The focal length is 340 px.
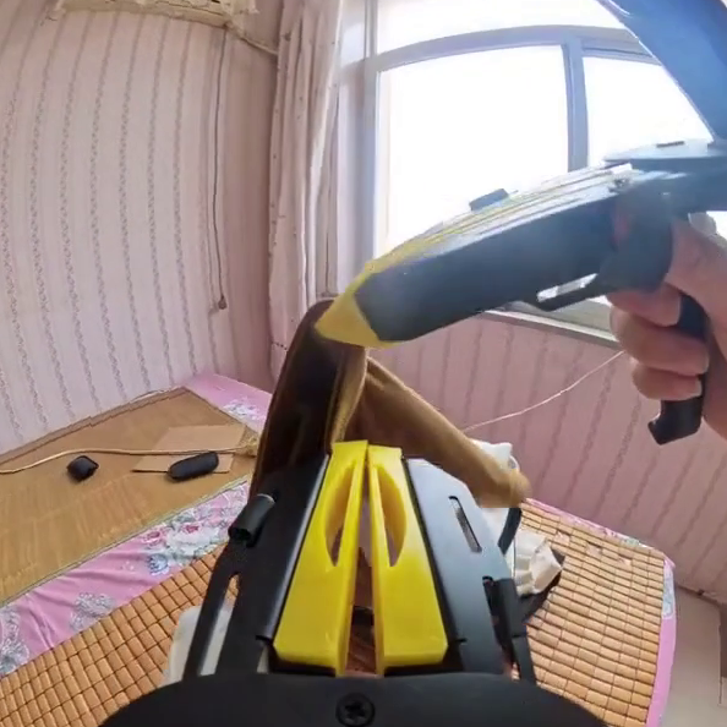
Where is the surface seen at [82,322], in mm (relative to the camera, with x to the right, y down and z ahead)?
(-1344, -272, 1365)

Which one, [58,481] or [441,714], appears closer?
[441,714]

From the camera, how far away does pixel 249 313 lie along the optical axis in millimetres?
2153

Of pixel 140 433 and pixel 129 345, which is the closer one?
pixel 140 433

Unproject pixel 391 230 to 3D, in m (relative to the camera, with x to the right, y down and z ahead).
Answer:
(0.159, -0.799, 2.028)

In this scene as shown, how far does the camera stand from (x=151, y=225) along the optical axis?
1.535 meters

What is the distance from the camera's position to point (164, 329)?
5.686 feet

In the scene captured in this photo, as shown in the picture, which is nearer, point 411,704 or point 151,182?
point 411,704

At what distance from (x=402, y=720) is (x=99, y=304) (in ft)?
6.347

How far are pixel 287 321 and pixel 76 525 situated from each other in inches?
63.37

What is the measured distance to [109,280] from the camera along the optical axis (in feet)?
4.711

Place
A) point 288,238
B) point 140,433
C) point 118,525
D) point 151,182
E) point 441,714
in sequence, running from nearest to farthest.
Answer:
point 441,714 < point 118,525 < point 140,433 < point 151,182 < point 288,238

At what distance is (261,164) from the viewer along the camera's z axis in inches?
75.77

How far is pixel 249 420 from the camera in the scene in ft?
3.612

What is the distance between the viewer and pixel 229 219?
1.880 meters

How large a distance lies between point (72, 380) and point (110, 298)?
0.442 meters

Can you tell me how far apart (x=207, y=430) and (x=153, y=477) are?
26.4 cm

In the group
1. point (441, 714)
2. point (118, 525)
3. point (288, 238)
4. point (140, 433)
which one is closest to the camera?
point (441, 714)

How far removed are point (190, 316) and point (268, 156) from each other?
1085 millimetres

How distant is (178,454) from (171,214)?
135.2cm

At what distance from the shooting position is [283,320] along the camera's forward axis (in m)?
2.082

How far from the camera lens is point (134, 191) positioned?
4.628 feet

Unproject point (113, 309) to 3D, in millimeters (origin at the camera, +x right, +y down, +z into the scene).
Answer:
(-1237, -332, 1481)
